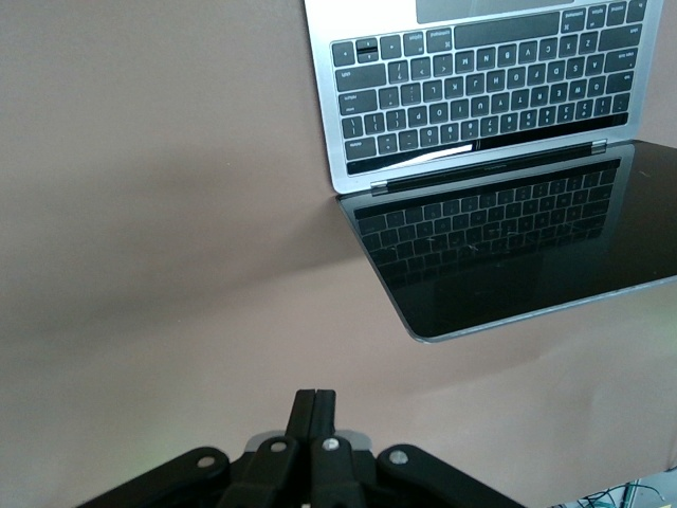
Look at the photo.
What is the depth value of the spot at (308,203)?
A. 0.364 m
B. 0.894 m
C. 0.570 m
A
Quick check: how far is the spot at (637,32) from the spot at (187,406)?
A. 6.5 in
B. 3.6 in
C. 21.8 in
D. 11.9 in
C
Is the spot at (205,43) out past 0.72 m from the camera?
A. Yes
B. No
B
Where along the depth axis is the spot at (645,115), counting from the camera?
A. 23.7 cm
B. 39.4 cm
B
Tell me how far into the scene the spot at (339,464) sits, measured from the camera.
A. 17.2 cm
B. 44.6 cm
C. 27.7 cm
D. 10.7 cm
D
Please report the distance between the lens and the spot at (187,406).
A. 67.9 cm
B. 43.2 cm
B
